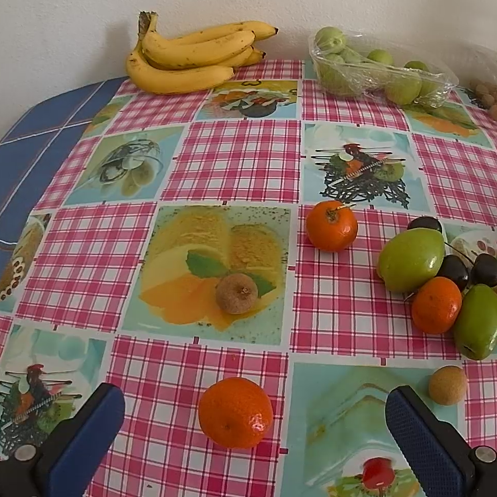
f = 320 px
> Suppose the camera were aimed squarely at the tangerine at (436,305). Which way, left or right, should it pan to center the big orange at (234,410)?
left
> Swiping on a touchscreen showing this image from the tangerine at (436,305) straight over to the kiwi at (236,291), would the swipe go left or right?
left
